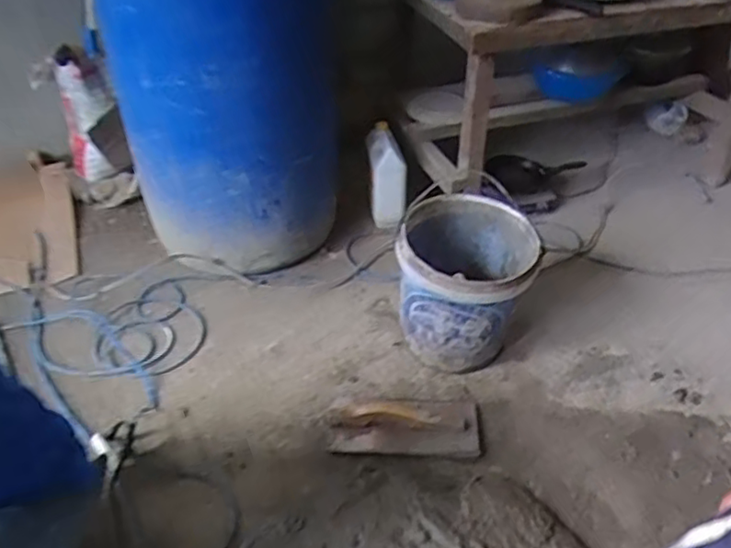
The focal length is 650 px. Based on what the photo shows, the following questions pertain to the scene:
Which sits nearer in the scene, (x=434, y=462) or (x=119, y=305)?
(x=434, y=462)

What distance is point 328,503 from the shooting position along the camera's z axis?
122.2cm

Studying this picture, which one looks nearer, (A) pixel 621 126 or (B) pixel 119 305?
(B) pixel 119 305

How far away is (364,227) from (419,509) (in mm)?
1056

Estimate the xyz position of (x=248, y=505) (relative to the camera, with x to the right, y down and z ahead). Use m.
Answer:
(-0.230, 0.455, 1.270)

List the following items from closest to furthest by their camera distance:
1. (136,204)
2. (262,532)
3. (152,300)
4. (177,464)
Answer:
1. (262,532)
2. (177,464)
3. (152,300)
4. (136,204)

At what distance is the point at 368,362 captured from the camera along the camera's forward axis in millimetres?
1577

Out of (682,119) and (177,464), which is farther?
(682,119)

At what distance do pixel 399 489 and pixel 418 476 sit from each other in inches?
2.21

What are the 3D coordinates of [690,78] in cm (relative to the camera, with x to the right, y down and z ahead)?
(118.6, -71.4, 236.0)

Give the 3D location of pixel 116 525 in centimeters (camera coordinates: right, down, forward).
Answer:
(-45.5, 45.9, 117.9)

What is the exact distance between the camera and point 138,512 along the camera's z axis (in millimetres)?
1218

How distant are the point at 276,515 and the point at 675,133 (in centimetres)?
215.0

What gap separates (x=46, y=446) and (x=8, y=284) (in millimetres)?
935

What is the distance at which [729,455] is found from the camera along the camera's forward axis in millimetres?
1368

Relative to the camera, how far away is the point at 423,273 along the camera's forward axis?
1.356 metres

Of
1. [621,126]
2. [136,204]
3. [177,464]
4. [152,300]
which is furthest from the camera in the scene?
[621,126]

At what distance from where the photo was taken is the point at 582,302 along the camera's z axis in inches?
69.62

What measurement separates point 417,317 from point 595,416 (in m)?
0.455

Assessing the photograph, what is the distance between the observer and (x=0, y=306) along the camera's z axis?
5.359 ft

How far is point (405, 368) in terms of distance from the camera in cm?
155.8

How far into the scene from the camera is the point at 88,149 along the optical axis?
1.813 m

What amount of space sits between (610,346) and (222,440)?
0.972m
